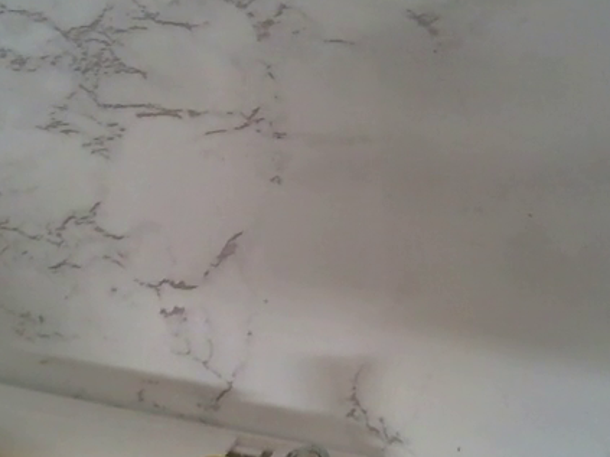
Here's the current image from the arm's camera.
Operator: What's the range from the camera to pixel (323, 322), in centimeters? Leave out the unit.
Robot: 12.8
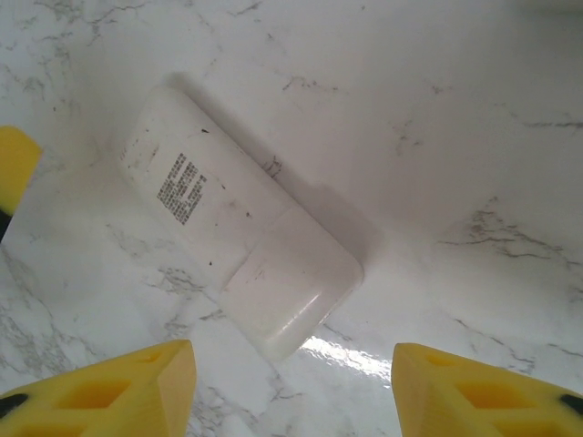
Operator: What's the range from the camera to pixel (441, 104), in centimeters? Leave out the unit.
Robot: 12.3
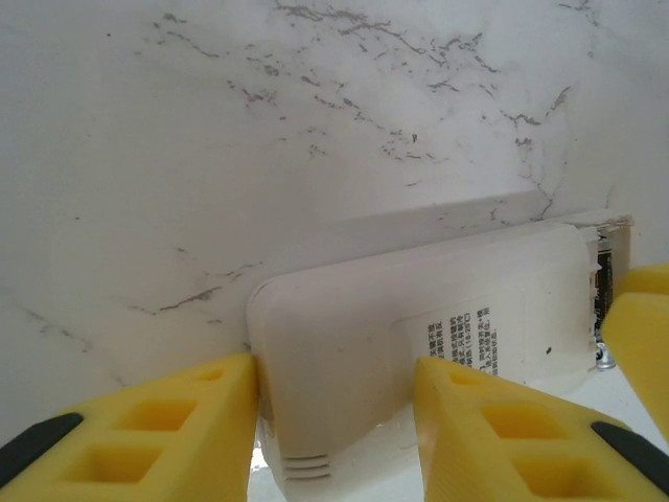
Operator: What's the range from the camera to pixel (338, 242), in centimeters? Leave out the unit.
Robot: 10.1
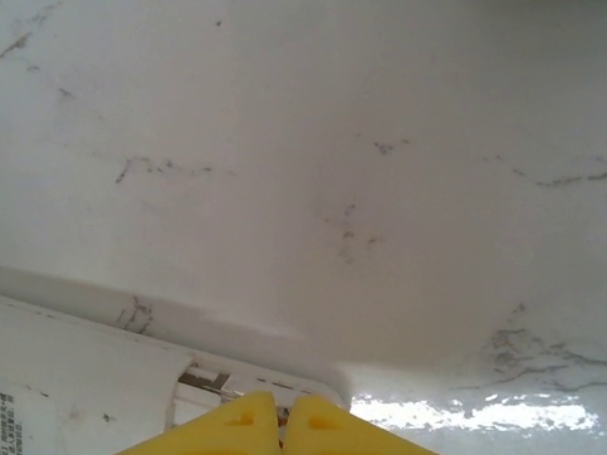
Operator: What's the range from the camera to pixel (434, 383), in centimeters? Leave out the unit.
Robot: 10.7
